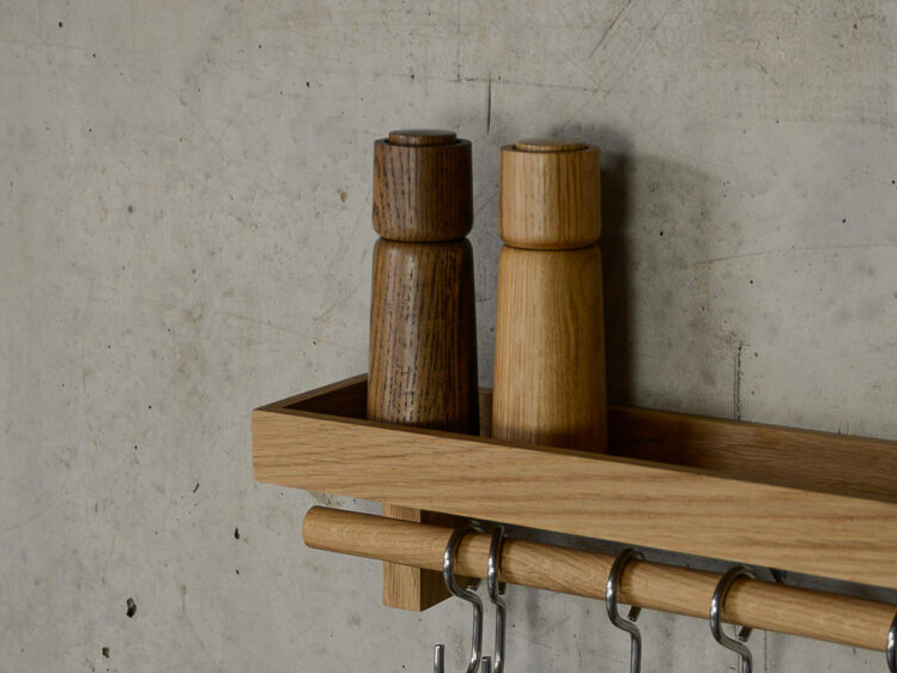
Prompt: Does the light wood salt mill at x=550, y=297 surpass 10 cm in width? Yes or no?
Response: No

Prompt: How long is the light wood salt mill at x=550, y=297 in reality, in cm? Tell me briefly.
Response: I make the light wood salt mill at x=550, y=297 about 15.5 cm.

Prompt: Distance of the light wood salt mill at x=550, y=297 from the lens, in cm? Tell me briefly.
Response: I'd estimate 100.4 cm.

